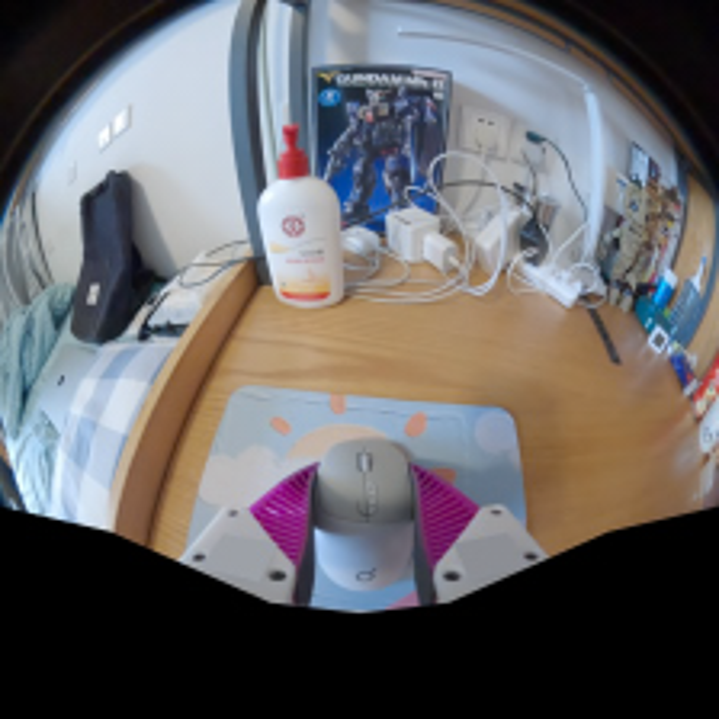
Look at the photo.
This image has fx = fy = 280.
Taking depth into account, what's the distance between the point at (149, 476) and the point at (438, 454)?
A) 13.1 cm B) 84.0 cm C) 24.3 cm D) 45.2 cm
C)
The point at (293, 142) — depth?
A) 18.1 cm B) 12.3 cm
A)
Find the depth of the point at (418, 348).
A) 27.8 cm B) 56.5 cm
A)
